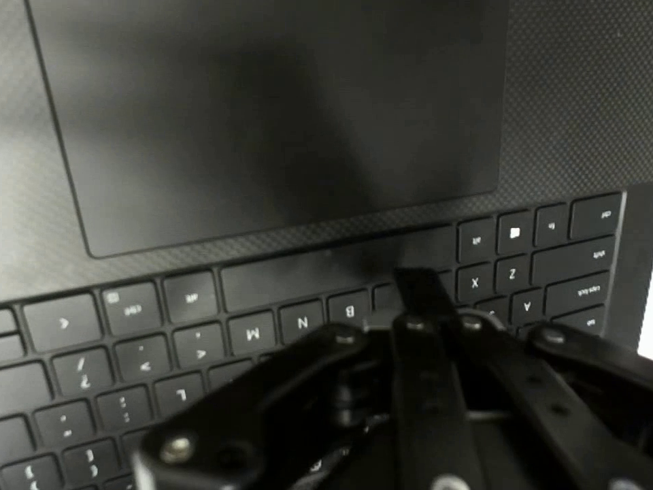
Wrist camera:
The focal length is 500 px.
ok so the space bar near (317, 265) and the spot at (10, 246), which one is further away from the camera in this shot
space bar near (317, 265)
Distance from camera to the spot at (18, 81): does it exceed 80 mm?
yes
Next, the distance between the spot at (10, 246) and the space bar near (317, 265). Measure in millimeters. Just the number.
97
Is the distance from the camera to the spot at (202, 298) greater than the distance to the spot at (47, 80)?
yes
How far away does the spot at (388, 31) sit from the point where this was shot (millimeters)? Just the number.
163
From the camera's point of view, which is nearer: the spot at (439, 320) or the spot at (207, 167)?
spot at (439, 320)
